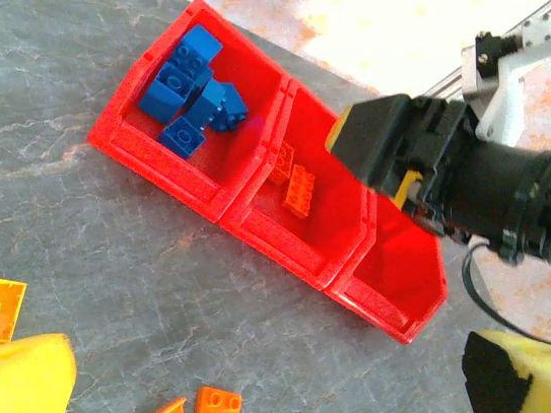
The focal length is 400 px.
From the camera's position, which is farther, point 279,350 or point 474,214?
point 279,350

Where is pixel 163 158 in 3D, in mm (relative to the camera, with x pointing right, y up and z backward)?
(-87, 37, -307)

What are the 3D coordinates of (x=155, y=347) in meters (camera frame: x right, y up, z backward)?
(-0.085, -0.100, -0.278)

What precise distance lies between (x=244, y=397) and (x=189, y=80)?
27.4cm

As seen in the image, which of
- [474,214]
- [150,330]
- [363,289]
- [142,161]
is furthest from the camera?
[363,289]

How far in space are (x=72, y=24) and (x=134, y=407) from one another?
33.6cm

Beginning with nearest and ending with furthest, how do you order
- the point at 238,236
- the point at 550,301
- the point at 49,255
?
the point at 49,255 → the point at 238,236 → the point at 550,301

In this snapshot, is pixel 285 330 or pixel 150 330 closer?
pixel 150 330

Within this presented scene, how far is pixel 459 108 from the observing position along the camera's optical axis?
220mm

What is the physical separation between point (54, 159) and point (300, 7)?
1.472ft

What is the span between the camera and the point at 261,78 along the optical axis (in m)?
0.414

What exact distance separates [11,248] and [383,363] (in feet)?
1.179

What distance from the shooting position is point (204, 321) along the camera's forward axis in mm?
312

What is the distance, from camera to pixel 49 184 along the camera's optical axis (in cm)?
28.2

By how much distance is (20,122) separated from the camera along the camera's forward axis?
0.289m

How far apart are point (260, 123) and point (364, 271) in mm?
221

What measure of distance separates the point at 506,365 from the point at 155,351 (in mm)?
250

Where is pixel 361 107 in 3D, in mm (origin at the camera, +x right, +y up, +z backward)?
(56, 65, -261)

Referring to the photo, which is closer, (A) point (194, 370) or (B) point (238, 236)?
(A) point (194, 370)

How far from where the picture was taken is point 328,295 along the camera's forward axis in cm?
41.7

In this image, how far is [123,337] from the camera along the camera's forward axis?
267 millimetres

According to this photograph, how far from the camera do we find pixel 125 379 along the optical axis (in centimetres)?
25.6

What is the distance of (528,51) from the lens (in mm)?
234
